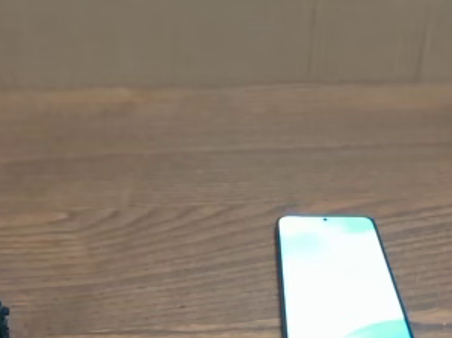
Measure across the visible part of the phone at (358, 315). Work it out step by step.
True size ≈ 7.4 cm
Edges: (283, 321), (404, 312)
Apparent size = √((404 - 283)² + (321 - 312)²) = 121 px
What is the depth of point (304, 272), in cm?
32.6
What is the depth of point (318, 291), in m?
0.31
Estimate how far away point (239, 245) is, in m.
0.36
